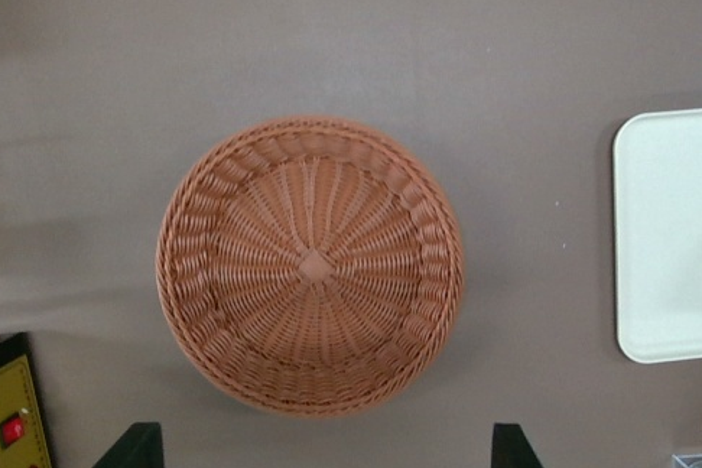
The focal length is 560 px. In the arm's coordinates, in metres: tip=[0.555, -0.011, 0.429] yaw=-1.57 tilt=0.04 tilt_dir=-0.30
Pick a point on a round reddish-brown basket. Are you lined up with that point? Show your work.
Round reddish-brown basket: pixel (309, 249)
Spot straight below the gripper: (354, 253)
Gap right in the image ≈ -0.046 m
Gap up in the image ≈ 0.005 m
Image right, in the arm's axes = (cos(yaw), sin(yaw)) = (cos(-1.57), sin(-1.57)) = (0.001, -1.000)
Image up, in the arm's axes = (-sin(yaw), cos(yaw)) = (1.000, 0.001)
Move = gap right · image right + gap up · image up = -0.046 · (0.001, -1.000) + 0.005 · (1.000, 0.001) = (0.005, 0.046) m
New position = tip + move = (0.555, -0.011) + (0.005, 0.046) = (0.560, 0.035) m
Distance to move = √(0.005² + 0.046²) = 0.046 m
Lined up (within 0.02 m)? 0.046 ≥ 0.02, so no
